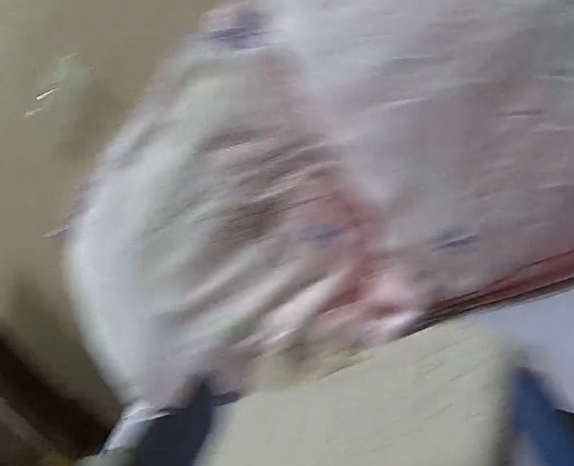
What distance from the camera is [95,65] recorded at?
1.591ft

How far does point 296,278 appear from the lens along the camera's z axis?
0.334 metres

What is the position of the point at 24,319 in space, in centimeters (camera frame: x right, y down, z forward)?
(-75.5, 21.3, 98.7)

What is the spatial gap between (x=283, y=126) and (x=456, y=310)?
0.192 m

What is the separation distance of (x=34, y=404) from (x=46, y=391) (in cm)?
10.5

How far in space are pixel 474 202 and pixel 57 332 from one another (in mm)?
1056

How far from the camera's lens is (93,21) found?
17.70 inches

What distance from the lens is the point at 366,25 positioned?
0.208 m

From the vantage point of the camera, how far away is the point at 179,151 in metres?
0.359

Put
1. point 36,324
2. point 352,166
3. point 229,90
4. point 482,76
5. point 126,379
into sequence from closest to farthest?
point 482,76
point 352,166
point 229,90
point 126,379
point 36,324

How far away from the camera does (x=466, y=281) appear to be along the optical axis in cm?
23.8

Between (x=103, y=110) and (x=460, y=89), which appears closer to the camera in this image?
(x=460, y=89)

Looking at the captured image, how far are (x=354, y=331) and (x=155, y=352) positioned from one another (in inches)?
9.71

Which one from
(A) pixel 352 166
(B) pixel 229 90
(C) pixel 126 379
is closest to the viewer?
(A) pixel 352 166

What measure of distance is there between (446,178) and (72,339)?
100.0 cm

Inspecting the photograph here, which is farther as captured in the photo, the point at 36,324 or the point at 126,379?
the point at 36,324

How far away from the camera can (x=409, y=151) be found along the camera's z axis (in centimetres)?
22.0

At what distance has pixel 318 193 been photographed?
324 millimetres

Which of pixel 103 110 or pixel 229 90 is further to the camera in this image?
pixel 103 110

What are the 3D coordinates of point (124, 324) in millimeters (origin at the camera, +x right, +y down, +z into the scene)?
(-195, 101, 455)

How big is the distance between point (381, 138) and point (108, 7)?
0.417 meters

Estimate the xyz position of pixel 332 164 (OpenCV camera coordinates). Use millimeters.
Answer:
(30, -47, 280)

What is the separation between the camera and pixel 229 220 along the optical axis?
34.7cm
